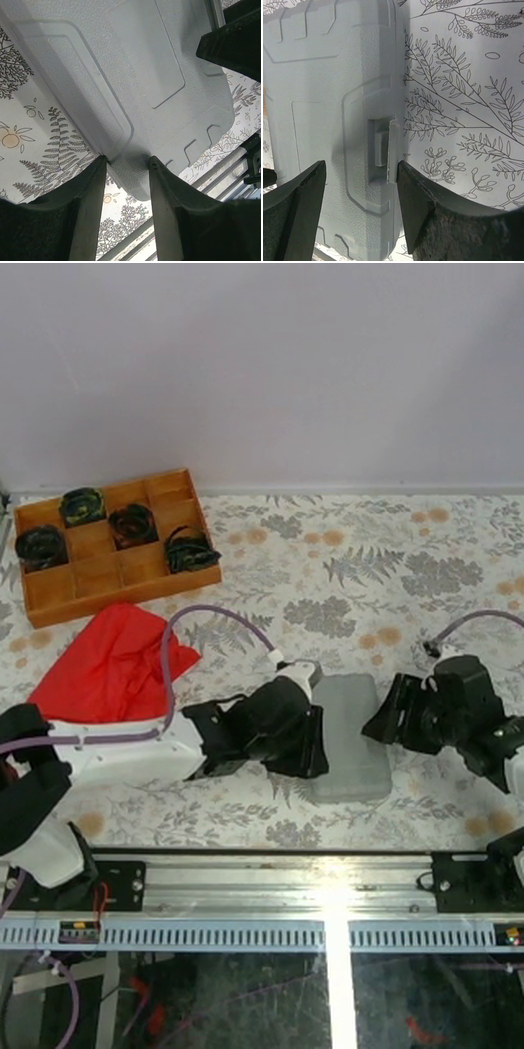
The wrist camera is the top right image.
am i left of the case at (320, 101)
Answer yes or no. No
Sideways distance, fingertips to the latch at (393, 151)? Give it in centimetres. 2.1 centimetres to the right
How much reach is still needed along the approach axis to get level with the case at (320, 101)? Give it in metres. ~0.035 metres
